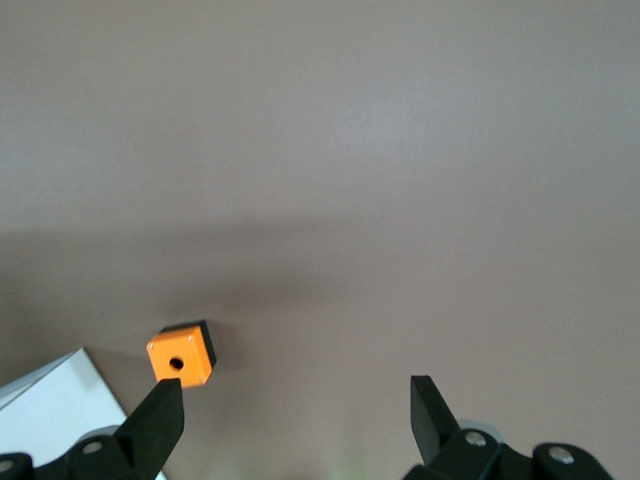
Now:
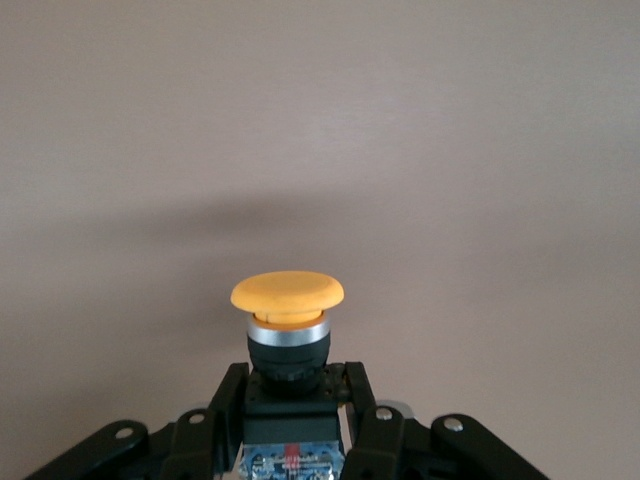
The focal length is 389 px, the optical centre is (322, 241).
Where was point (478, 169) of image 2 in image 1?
[472, 137]
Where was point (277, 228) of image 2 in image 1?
[353, 164]
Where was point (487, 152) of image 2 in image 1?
[478, 127]
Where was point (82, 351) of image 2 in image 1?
[236, 230]
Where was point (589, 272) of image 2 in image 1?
[539, 205]
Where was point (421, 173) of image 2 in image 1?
[438, 137]
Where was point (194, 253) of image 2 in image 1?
[305, 176]
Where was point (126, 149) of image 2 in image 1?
[274, 115]
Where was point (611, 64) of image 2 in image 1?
[555, 79]
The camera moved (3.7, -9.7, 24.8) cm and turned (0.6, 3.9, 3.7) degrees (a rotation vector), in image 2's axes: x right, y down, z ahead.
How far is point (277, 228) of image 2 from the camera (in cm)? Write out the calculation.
Match in image 1: (353, 164)
Lens distortion: small
With the camera's turn undone = (353, 164) rotated by (-0.6, -3.9, -3.7) degrees = (322, 167)
Disparity in y = 167 - 228 = -61 px
Pixels from centre = 167 - 241 = -74 px
Depth = (focal length * move down - pixels from centre * move ahead) / disparity = (389 * (-9.7) - (-74) * 24.8) / (-61) = (-3773.3 - (-1835.2)) / (-61) = -1938.1 / (-61) = 31.8 cm
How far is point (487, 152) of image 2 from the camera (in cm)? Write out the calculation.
Match in image 1: (478, 127)
Lens distortion: small
With the camera's turn undone = (478, 127) rotated by (-0.6, -3.9, -3.7) degrees = (440, 125)
Disparity in x = 440 - 487 = -47 px
Pixels from centre = 440 - 322 = 118 px
Depth = (focal length * move right - pixels from centre * move ahead) / disparity = (389 * 3.7 - 118 * 24.8) / (-47) = (1439.3 - 2926.4) / (-47) = -1487.1 / (-47) = 31.6 cm
